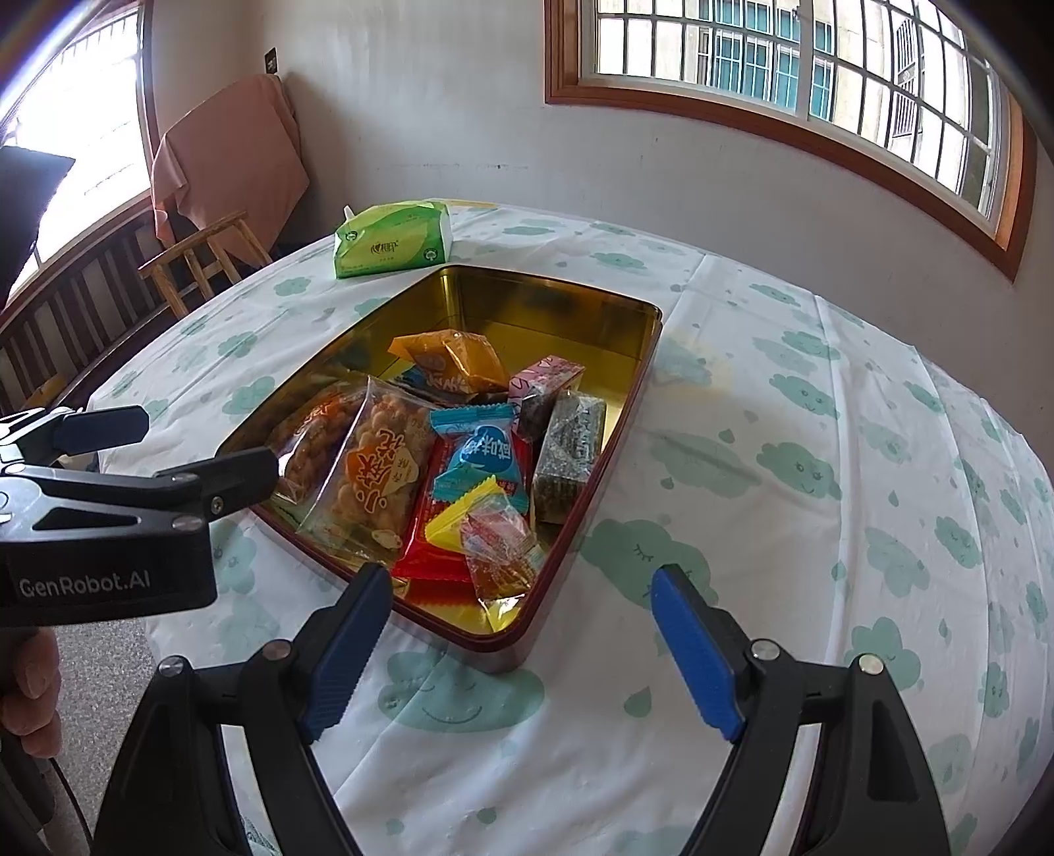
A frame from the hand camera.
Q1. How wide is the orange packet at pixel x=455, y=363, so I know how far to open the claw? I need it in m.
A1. 0.038 m

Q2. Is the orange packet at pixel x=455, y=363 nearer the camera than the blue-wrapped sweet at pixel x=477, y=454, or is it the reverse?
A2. the blue-wrapped sweet

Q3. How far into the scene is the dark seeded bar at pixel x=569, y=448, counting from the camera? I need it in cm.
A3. 18.1 cm

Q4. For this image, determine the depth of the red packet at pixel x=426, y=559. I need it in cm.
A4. 16.7 cm

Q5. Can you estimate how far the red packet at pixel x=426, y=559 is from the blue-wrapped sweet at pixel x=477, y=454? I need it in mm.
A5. 51 mm

